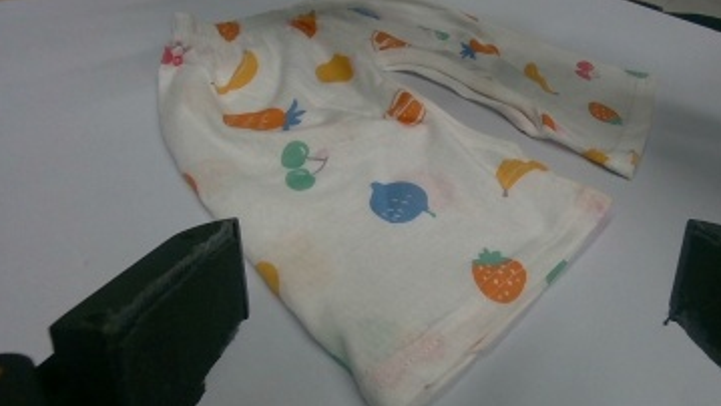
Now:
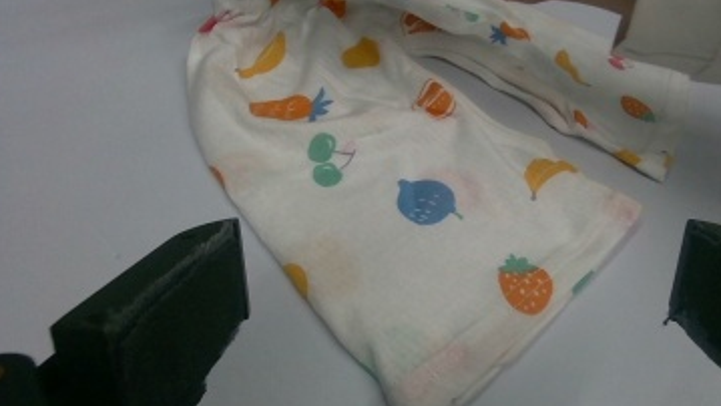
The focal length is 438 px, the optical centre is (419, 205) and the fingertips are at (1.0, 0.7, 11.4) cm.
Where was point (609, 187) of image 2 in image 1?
[579, 183]
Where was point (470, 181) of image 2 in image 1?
[442, 182]
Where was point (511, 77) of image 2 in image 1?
[480, 87]
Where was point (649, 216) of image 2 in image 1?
[620, 208]
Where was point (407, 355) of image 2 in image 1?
[380, 345]
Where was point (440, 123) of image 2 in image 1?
[412, 130]
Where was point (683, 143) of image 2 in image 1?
[651, 141]
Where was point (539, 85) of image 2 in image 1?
[508, 93]
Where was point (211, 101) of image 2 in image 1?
[185, 113]
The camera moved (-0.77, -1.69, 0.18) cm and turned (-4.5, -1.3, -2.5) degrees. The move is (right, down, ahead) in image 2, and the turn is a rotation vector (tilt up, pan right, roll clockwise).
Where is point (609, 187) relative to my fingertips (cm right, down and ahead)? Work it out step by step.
Same point in image 1: (579, 183)
Lens distortion: small
With the camera's turn undone = (579, 183) rotated by (4.5, 1.3, 2.5) degrees = (593, 155)
Parallax in y = 155 - 187 = -32 px
Pixels from centre = 155 - 205 = -50 px
Depth = (focal length * move down - pixels from centre * move ahead) / parallax = (438 * (-1.69) - (-50) * 0.18) / (-32) = (-740.22 - (-9)) / (-32) = -731.22 / (-32) = 22.9 cm
Right of the camera = (x - centre x) * depth / focal length = (609 - 419) * 22.9 / 438 = 9.9 cm
Down from the camera = (y - centre y) * depth / focal length = (187 - 205) * 22.9 / 438 = -0.9 cm
Offset = (right, down, depth) - fingertips = (9.9, -0.9, 22.9) - (1.0, 0.7, 11.4) = (8.9, -1.6, 11.5) cm
If I closed now, would that point be between the fingertips? no
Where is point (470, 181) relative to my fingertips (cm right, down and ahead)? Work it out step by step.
Same point in image 1: (442, 182)
Lens distortion: small
With the camera's turn undone = (442, 182) rotated by (4.5, 1.3, 2.5) degrees = (454, 148)
Parallax in y = 148 - 181 = -33 px
Pixels from centre = 148 - 205 = -57 px
Depth = (focal length * move down - pixels from centre * move ahead) / parallax = (438 * (-1.69) - (-57) * 0.18) / (-33) = (-740.22 - (-10.26)) / (-33) = -729.96 / (-33) = 22.1 cm
Right of the camera = (x - centre x) * depth / focal length = (470 - 419) * 22.1 / 438 = 2.6 cm
Down from the camera = (y - centre y) * depth / focal length = (181 - 205) * 22.1 / 438 = -1.2 cm
Offset = (right, down, depth) - fingertips = (2.6, -1.2, 22.1) - (1.0, 0.7, 11.4) = (1.6, -1.9, 10.7) cm
If I closed now, would that point be between the fingertips? no
